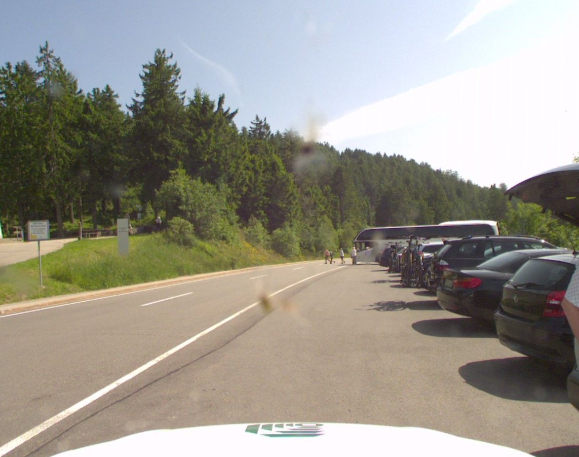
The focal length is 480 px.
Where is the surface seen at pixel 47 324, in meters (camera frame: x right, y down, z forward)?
(-5.50, 2.14, 10.63)

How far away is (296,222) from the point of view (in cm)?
7314

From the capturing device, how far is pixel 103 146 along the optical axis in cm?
5755

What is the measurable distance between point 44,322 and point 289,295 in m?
6.93

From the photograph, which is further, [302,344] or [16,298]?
[16,298]

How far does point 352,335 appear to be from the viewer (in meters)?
7.87

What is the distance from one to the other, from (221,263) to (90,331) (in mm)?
30731

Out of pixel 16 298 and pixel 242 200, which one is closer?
pixel 16 298

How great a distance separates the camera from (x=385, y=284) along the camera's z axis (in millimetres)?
17747

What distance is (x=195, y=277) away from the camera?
28.6 m

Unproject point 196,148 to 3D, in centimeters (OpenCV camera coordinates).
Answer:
(-1000, -836, 5078)

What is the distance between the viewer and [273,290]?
17005 millimetres

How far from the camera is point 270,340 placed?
7574mm

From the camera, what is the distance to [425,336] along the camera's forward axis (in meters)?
7.68

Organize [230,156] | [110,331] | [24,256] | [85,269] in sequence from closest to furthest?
[110,331] → [85,269] → [24,256] → [230,156]

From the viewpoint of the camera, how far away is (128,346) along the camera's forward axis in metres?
7.57

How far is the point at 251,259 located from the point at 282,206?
2243 cm

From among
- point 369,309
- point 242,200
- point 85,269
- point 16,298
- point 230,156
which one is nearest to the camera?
point 369,309

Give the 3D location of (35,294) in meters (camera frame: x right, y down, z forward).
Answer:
(-9.97, 2.53, 18.38)

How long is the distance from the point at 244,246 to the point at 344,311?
1736 inches

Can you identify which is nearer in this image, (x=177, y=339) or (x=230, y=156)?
(x=177, y=339)

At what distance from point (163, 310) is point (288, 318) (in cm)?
402

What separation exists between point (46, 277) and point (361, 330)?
18152mm
